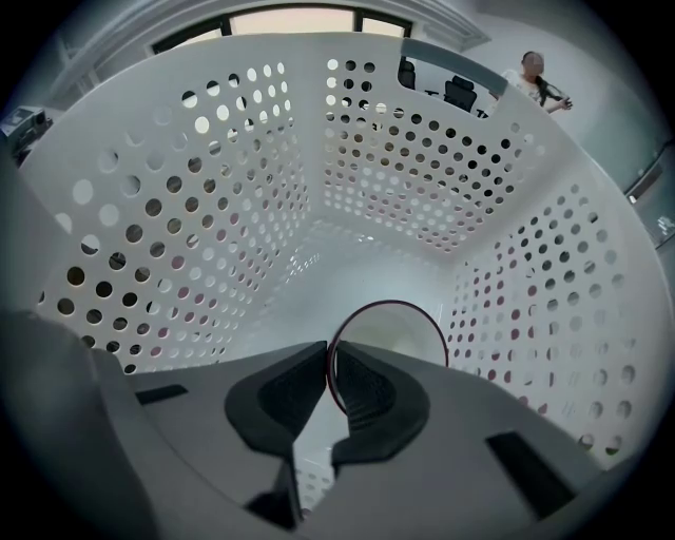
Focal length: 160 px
> Compare the depth of the spot at (452, 327) and the spot at (391, 236); which is closer to the camera? Use a full sentence.
Between the spot at (452, 327) and the spot at (391, 236), the one that comes first in depth is the spot at (452, 327).
> Checking: how far is the spot at (406, 264) from my camera right now? Tell me briefly.
The spot at (406, 264) sits 209mm from the camera.
> Is the distance from the camera to the spot at (333, 132) smaller than the distance from the camera to the spot at (307, 238)?
yes
> What's the depth of the spot at (192, 314) in this frame? Use a full sentence.
Relative to the camera, the spot at (192, 314) sits at a depth of 101mm.
